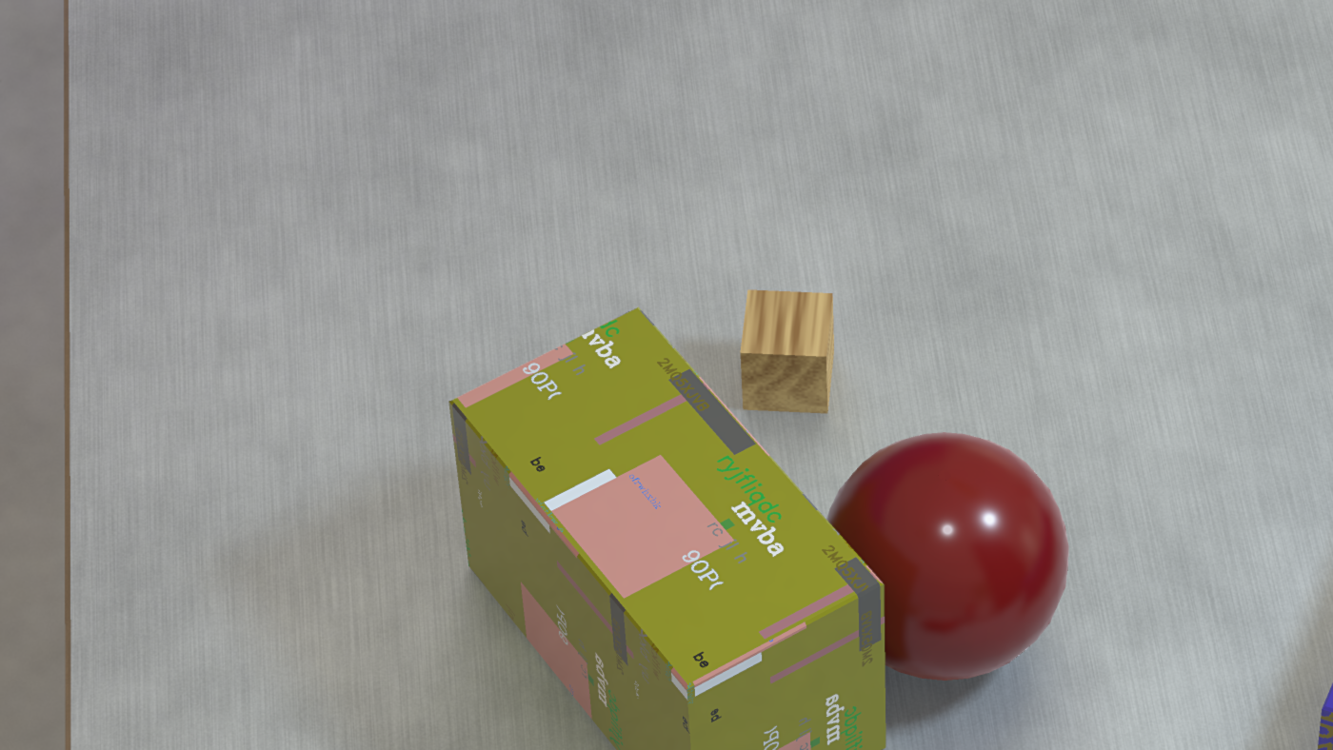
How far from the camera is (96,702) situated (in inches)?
51.96

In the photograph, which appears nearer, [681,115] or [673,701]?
[673,701]

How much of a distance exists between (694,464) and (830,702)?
3.03 inches

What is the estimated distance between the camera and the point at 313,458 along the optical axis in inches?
54.30

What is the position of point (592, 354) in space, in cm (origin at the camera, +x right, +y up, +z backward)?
(-2.1, 0.6, -130.0)

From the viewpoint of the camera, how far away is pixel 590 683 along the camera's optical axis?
4.240ft

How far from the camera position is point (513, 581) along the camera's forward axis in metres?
1.314

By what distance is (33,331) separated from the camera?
2281mm

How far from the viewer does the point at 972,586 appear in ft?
4.141

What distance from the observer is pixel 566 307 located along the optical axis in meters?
1.416

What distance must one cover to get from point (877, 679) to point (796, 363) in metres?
0.133

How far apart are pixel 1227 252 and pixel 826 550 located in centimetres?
23.3

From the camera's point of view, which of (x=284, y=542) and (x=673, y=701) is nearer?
(x=673, y=701)

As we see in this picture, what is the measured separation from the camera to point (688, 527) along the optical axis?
49.42 inches

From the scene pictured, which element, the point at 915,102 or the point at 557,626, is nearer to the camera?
the point at 557,626

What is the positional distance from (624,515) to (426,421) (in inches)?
5.68

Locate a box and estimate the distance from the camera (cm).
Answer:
(666, 555), 124.9 cm

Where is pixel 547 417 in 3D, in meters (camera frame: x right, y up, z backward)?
(-0.034, -0.012, -1.285)
